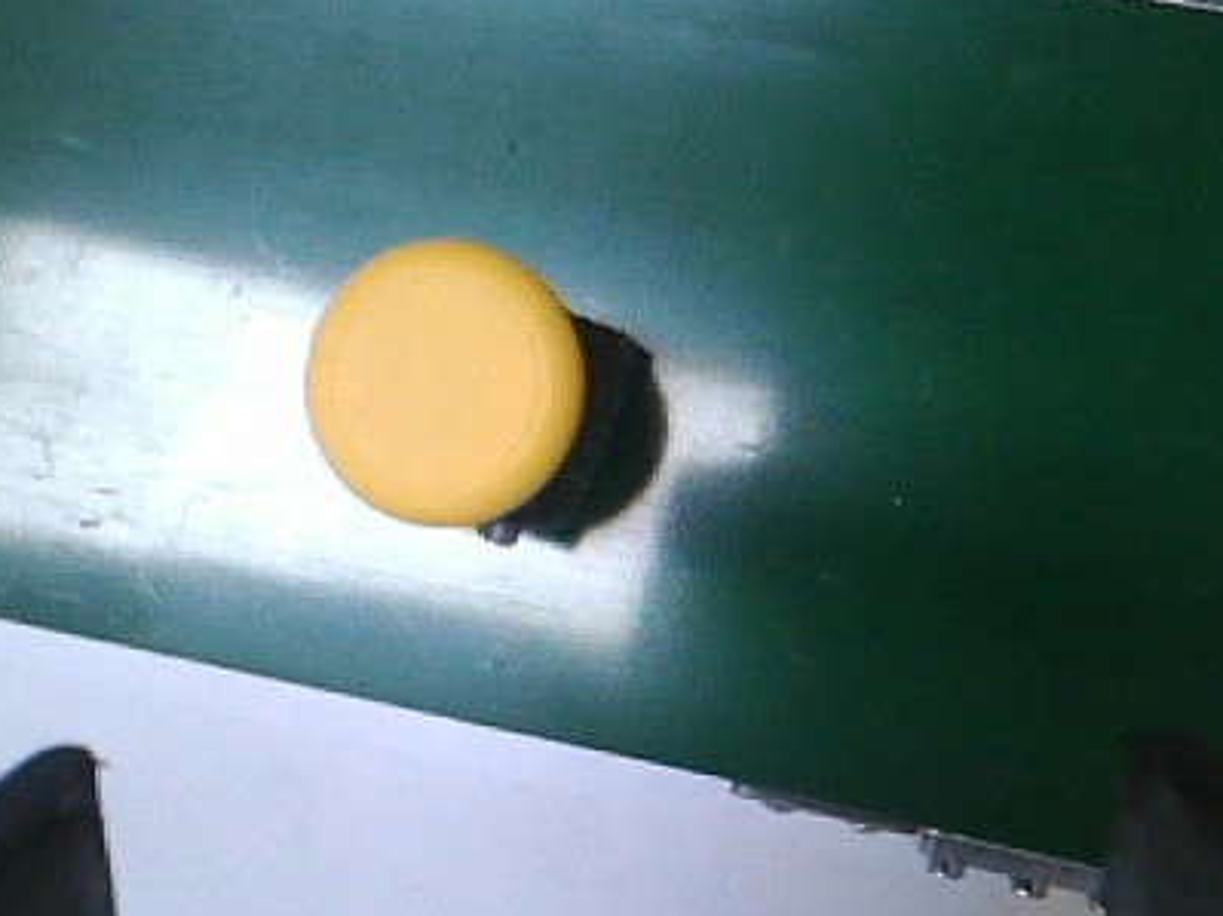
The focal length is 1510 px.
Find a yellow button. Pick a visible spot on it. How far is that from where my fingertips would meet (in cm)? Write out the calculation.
Where the fingertips would meet: pixel (647, 859), depth ≈ 11.7 cm
Yellow button: pixel (445, 372), depth ≈ 20.0 cm
Ahead = object depth - fingertip depth = 20.0 - 11.7 = 8.3 cm
Right of the fingertips ≈ -2.5 cm
Down from the fingertips ≈ -4.2 cm
Straight-line distance = sqrt(ahead^2 + right^2 + down^2) = sqrt(8.3^2 + (-2.5)^2 + (-4.2)^2) = 9.6 cm
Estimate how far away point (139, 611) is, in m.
0.28
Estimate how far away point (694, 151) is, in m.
0.27
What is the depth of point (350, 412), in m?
0.20
